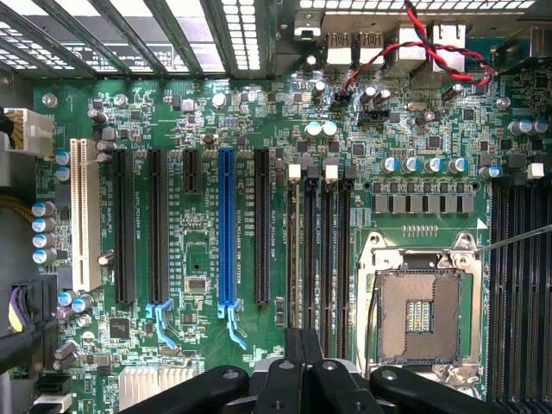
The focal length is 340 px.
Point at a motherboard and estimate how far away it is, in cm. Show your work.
Location: (230, 213)
Edges: (42, 248), (489, 230)
Apparent size = √((489 - 42)² + (248 - 230)²) = 447 px
Physical size ≈ 27.1 cm
Depth = focal length · physical size / apparent size = 340 · 27.1 / 447 = 20.6 cm
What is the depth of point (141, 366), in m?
0.207
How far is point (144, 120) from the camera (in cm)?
20.3
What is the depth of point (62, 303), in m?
0.198
